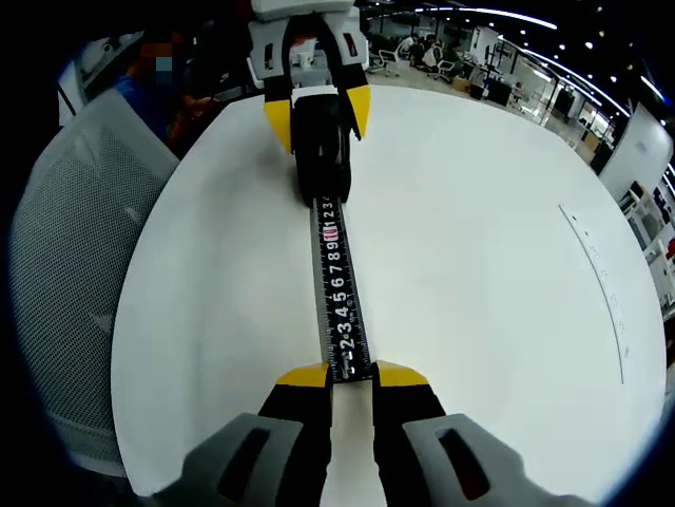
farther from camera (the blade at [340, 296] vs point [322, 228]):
Point [322, 228]
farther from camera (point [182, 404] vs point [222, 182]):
Point [222, 182]
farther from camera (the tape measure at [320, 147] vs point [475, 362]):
The tape measure at [320, 147]
